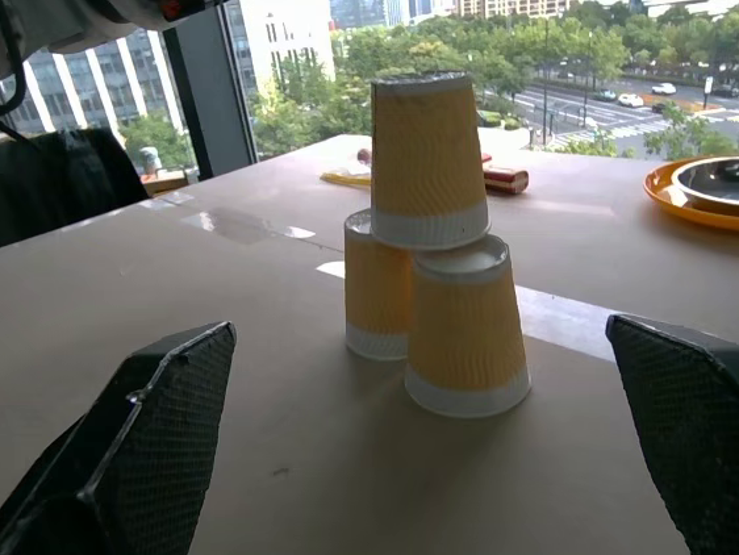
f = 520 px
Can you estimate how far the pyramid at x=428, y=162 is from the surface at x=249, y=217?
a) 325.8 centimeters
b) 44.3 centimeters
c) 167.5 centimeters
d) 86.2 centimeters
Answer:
b
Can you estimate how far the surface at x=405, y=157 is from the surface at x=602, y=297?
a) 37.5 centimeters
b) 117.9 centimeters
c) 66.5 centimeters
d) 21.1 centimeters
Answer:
d
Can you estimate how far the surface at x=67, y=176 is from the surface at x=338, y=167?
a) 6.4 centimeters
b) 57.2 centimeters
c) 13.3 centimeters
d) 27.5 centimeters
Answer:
b
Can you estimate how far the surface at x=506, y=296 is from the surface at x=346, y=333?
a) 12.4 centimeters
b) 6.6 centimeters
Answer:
a
